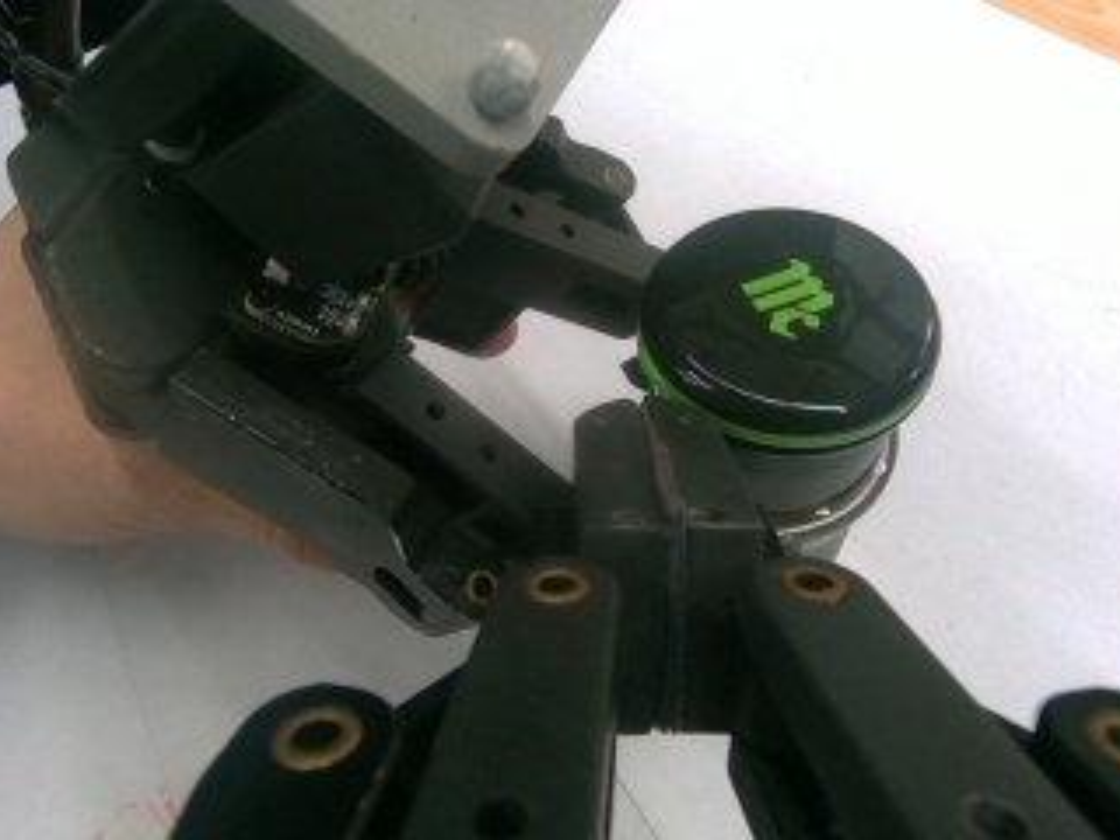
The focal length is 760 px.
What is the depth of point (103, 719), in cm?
19.4
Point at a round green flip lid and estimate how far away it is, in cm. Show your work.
Location: (789, 323)
Edge pixels: (642, 330), (939, 330)
Span in pixels = 939 - 642 = 297 px
Real span ≈ 3.9 cm
Distance = focal length × real span / span in pixels = 760 × 3.9 / 297 = 10.0 cm
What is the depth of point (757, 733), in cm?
8.7
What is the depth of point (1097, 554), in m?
0.188
